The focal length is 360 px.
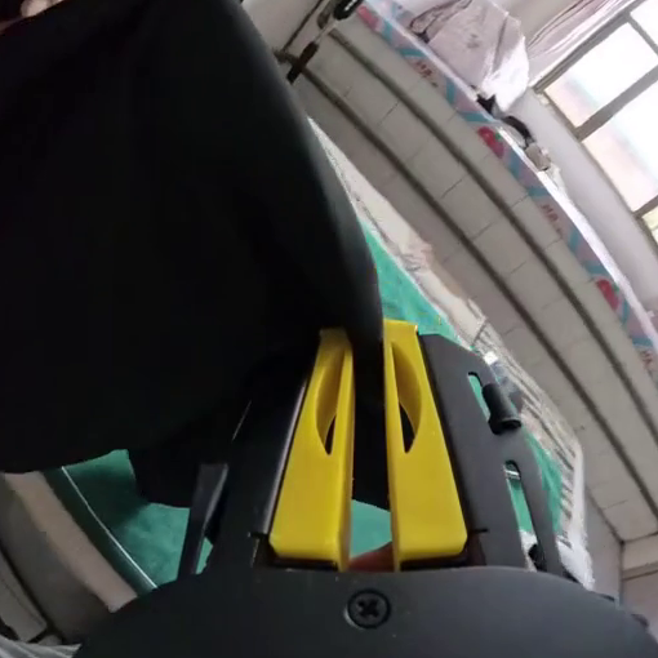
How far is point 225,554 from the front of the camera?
5.9 cm

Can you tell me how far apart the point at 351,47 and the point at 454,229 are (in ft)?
3.236

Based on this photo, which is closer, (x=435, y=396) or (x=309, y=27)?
(x=435, y=396)

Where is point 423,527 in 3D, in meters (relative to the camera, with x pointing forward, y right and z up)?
(0.060, 0.017, -0.037)

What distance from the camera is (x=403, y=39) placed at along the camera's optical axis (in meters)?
1.251

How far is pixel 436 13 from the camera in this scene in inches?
69.58

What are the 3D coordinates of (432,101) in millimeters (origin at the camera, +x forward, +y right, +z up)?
(1327, 412, 971)

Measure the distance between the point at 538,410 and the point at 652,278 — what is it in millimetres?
2703

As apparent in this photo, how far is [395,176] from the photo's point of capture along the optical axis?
158.0 centimetres

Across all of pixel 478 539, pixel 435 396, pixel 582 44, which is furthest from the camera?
pixel 582 44

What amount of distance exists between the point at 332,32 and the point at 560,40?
205.1cm

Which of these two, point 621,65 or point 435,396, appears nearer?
point 435,396

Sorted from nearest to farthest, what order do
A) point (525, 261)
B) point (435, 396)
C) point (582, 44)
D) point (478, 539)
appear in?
point (478, 539) → point (435, 396) → point (525, 261) → point (582, 44)

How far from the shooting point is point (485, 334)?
39.63 inches

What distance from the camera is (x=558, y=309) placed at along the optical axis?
1427 mm

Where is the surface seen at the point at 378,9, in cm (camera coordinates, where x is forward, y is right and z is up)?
(129.4, 17.2, 147.6)

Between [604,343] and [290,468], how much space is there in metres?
1.810

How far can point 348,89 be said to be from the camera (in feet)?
4.913

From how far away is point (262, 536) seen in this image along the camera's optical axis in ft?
0.205

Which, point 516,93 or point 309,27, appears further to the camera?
point 516,93

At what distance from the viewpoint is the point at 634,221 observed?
2.344 meters

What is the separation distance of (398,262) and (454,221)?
0.795m

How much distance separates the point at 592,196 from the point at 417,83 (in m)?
2.199
